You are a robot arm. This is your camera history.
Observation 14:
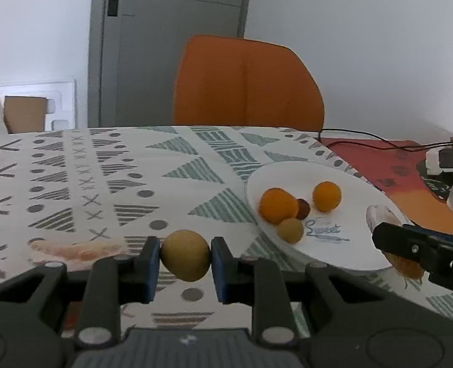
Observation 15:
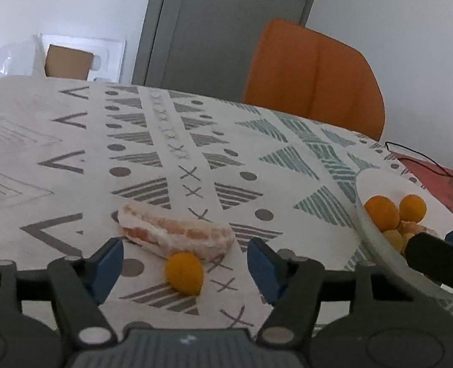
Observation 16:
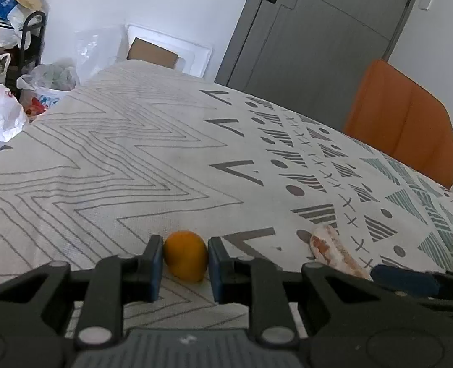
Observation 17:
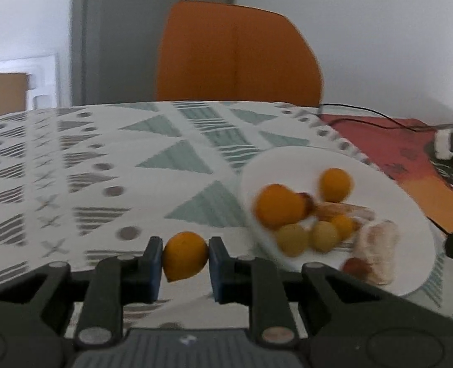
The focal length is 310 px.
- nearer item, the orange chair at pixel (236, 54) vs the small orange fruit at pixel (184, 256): the small orange fruit
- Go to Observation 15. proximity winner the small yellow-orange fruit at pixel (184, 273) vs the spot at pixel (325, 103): the small yellow-orange fruit at pixel (184, 273)
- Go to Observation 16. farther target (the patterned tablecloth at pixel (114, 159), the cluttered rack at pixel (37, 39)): the cluttered rack
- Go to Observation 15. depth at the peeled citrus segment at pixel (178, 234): 20.5 cm
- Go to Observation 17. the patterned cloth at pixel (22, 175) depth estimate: 26.8 cm
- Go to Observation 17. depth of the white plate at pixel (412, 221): 28.6 cm
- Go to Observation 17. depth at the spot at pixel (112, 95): 155.8 cm
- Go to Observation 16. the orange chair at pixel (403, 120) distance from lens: 77.6 cm
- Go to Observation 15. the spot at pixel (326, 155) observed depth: 44.0 cm
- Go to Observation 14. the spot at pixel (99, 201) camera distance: 32.0 cm
